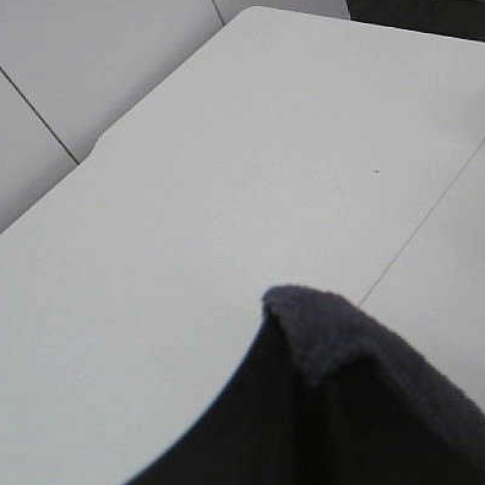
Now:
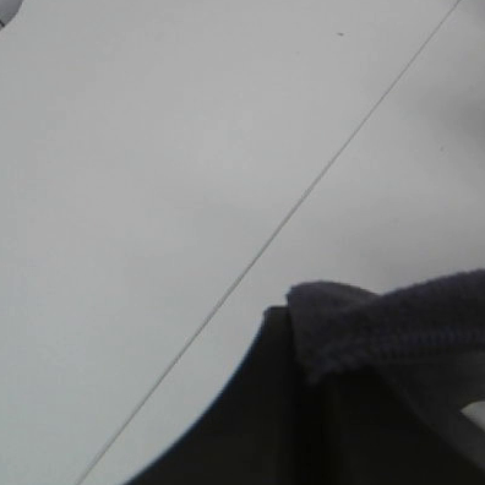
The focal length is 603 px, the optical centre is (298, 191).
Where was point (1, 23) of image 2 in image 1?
[77, 162]
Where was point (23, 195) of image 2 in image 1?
[88, 316]
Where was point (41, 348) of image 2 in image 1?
[97, 465]
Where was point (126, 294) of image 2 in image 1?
[179, 413]
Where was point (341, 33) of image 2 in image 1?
[377, 171]
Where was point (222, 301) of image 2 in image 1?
hidden
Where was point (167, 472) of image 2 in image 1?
on the gripper
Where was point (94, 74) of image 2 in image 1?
[156, 206]
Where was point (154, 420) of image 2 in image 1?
out of view
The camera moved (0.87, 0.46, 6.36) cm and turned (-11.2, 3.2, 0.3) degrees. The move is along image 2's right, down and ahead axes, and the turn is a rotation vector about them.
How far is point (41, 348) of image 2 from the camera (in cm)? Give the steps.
Match in image 1: (97, 465)
Lens distortion: small
With the camera's turn undone = (97, 465) rotated by (11.2, -3.2, -0.3) degrees = (75, 338)
Shift in x = 75 - 41 = 34 px
Pixels from centre = 75 - 298 = -223 px
Depth = (focal length × move right - pixels from centre × move ahead) / shift = (603 × 0.87 - (-223) × 6.36) / 34 = (524.61 - (-1418.28)) / 34 = 1942.89 / 34 = 57.1 cm
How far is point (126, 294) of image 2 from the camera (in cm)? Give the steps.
Match in image 1: (179, 413)
Lens distortion: small
With the camera's turn undone = (179, 413) rotated by (11.2, -3.2, -0.3) degrees = (151, 289)
Shift in x = 151 - 126 = 25 px
Pixels from centre = 151 - 298 = -147 px
Depth = (focal length × move right - pixels from centre × move ahead) / shift = (603 × 0.87 - (-147) × 6.36) / 25 = (524.61 - (-934.92)) / 25 = 1459.53 / 25 = 58.4 cm
